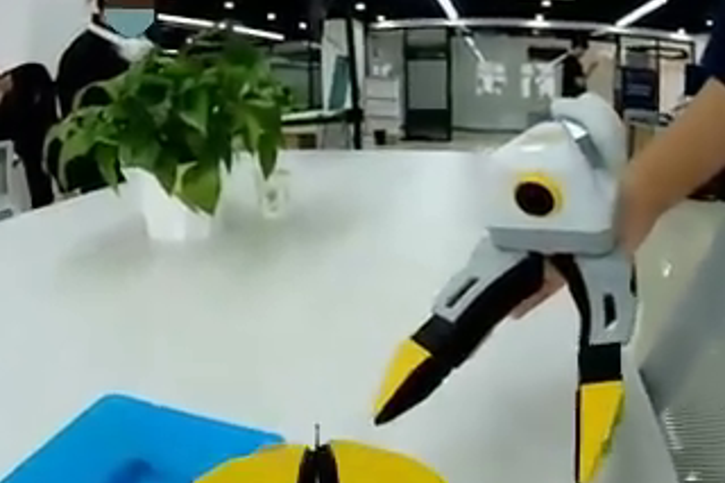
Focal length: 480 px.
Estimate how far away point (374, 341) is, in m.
0.426
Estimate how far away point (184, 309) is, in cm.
50.8
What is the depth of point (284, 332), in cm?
45.1
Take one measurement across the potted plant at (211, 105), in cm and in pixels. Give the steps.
Real size ≈ 28.3 cm
Opposite edges: (128, 180), (263, 59)
Size in the image = √((263 − 128)² + (180 − 59)²) = 181 px
